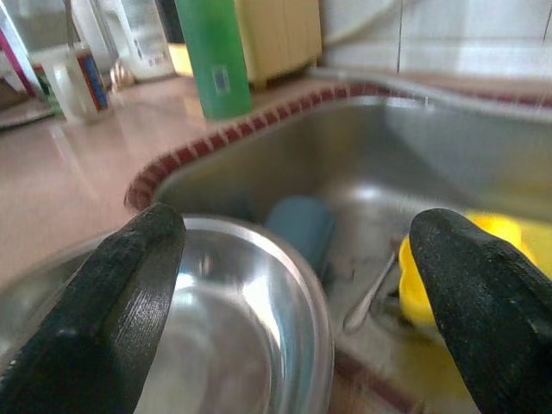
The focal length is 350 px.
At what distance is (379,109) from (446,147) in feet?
0.303

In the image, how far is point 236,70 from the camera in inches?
15.09

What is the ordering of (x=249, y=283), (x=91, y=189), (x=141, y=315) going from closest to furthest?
(x=141, y=315), (x=249, y=283), (x=91, y=189)

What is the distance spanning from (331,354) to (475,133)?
341mm

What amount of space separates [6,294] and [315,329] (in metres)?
0.131

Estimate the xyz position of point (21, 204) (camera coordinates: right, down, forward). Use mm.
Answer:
(-219, 3, 296)

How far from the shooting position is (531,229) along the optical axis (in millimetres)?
355

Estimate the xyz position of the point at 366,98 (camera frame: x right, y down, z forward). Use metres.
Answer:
(0.115, -0.130, 0.437)

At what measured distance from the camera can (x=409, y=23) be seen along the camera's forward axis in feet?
1.481

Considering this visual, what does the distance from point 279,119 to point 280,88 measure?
9.3cm

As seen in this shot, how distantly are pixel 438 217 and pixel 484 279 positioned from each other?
0.024 metres

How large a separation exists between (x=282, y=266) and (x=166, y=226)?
0.236 ft

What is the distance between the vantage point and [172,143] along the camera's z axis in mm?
364

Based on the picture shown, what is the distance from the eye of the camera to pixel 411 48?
463 millimetres

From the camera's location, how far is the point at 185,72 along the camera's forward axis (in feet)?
1.907

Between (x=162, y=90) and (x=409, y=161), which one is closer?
(x=409, y=161)

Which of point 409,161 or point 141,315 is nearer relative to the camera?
point 141,315

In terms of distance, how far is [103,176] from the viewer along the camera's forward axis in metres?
0.318

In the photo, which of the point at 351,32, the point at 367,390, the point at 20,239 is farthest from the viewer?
the point at 351,32

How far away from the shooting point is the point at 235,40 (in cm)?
37.3

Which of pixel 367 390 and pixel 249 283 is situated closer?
pixel 367 390

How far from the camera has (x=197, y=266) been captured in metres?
0.167

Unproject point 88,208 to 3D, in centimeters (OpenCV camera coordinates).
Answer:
(-14.7, 0.5, 27.2)
